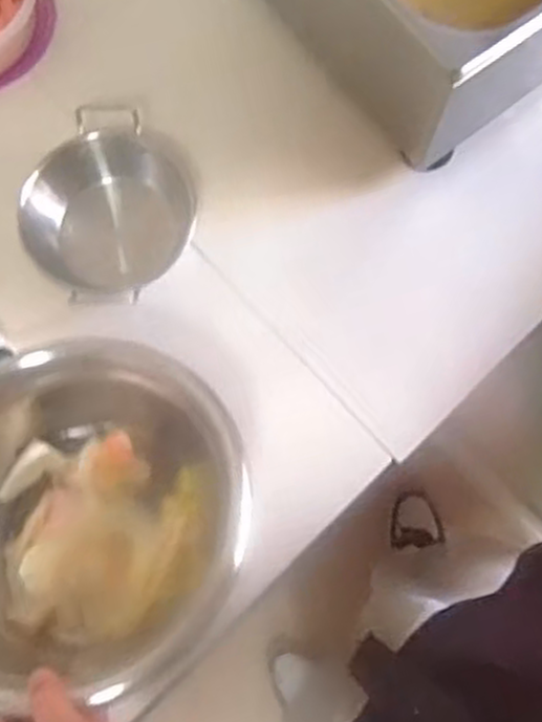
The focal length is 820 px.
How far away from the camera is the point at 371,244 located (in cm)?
69.8

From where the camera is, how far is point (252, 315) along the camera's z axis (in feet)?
2.256

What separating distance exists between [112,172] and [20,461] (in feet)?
0.762

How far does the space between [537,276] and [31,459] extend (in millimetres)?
436

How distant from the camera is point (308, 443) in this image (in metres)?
0.671

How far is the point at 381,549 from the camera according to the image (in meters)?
1.408

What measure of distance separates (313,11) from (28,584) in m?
0.548

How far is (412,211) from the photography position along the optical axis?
69.4 cm

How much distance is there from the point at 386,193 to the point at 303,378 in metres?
0.176

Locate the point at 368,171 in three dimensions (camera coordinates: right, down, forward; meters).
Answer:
(0.086, -0.168, 0.700)

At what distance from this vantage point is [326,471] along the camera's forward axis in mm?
665

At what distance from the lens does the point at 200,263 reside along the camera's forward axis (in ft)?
2.260

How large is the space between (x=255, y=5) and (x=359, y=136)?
0.190 m

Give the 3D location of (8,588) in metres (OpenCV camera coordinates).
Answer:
(-0.186, 0.158, 0.621)

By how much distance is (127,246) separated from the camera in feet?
2.319

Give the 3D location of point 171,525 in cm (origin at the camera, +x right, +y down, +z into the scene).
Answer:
(-7.1, 11.4, 61.6)

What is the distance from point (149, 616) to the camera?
60.0 centimetres

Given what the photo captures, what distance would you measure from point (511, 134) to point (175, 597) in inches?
18.42
